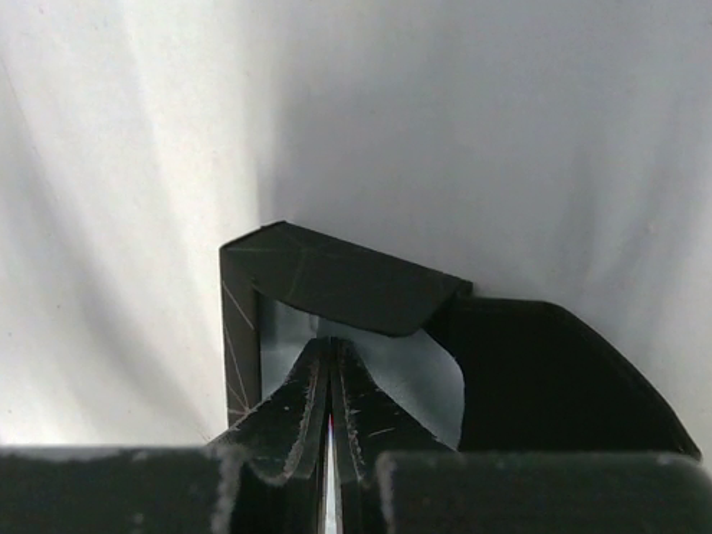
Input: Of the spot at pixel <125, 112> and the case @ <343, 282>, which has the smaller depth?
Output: the case @ <343, 282>
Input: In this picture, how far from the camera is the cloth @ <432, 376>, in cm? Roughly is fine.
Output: Approximately 14 cm.
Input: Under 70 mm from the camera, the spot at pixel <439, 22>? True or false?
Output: false
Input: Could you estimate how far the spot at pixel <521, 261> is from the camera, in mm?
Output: Maybe 116 mm.
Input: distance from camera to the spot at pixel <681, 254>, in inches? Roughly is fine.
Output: It's 4 in away.
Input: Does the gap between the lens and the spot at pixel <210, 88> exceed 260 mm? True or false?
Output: false
